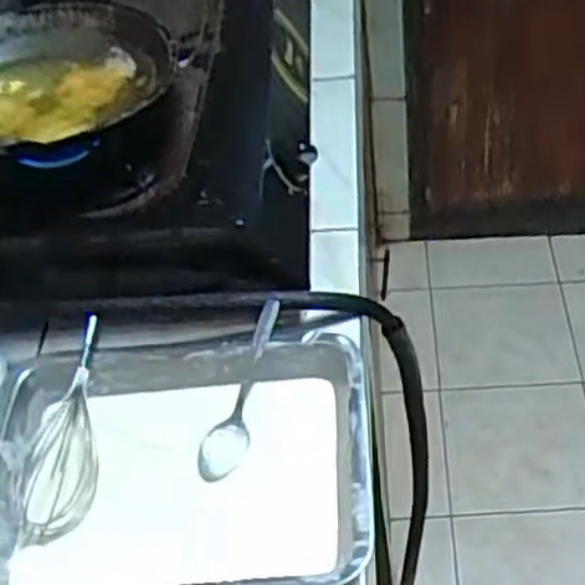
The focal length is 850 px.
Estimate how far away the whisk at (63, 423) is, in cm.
69.9
